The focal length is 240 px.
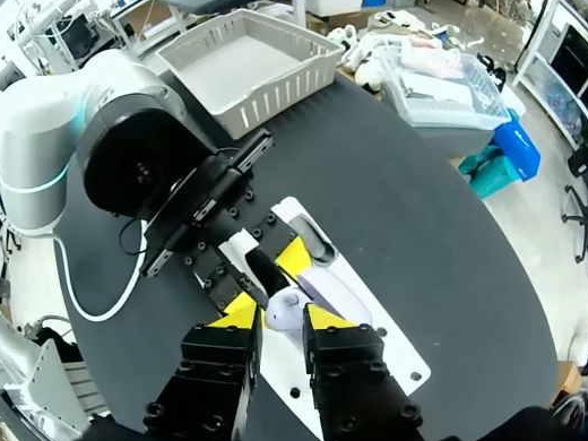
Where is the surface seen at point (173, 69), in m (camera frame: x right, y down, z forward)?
(-0.218, -0.277, 0.332)

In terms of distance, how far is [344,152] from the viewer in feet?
1.089

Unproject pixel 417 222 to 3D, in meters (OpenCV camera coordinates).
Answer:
(0.166, 0.003, 0.289)

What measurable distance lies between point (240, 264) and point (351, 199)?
0.163m

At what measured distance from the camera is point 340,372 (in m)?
0.065

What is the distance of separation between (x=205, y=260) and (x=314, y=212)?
186 mm

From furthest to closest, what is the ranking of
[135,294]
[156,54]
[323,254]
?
1. [156,54]
2. [135,294]
3. [323,254]

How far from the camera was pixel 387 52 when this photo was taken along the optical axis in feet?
2.088

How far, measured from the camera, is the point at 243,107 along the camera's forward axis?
29.8 centimetres

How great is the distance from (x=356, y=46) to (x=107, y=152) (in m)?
0.919

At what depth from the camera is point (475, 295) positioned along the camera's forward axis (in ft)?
0.814

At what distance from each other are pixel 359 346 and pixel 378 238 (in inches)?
9.06

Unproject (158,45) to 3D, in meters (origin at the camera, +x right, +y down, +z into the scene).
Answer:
(-1.518, -1.997, 1.846)

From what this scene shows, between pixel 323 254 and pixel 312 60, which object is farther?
pixel 312 60

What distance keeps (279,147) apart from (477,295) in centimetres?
36.2

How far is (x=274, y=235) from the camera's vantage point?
13.3cm

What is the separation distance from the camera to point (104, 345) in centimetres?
25.5

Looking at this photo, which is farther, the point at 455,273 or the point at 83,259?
the point at 83,259

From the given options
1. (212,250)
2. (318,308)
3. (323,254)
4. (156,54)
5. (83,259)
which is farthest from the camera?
(156,54)

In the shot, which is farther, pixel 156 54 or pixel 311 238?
pixel 156 54

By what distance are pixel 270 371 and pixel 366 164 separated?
298 millimetres

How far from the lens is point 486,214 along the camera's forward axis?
0.283 meters

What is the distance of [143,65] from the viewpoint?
0.584 feet
